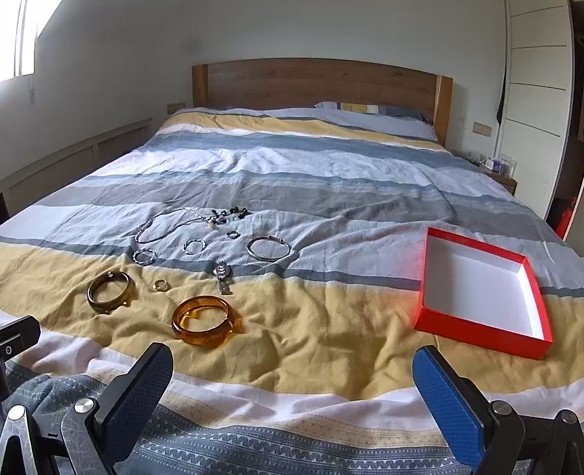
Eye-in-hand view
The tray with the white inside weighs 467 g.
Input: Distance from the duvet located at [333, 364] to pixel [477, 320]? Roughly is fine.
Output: My estimate is 22 cm.
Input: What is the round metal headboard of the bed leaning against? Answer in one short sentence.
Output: The headboard isn't round metal; it's a wide, wood-coloured one.
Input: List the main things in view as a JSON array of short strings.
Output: ["bed", "striped bedding", "headboard", "bangles", "small jewellery pieces", "red-edged tray", "gripper fingers", "window"]
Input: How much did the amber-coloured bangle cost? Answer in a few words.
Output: Can't tell from the photo.
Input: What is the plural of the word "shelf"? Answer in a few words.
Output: Shelves
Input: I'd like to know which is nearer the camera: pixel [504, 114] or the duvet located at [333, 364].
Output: The duvet located at [333, 364] is in front.
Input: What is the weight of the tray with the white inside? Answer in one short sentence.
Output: The tray weighs 467 g.
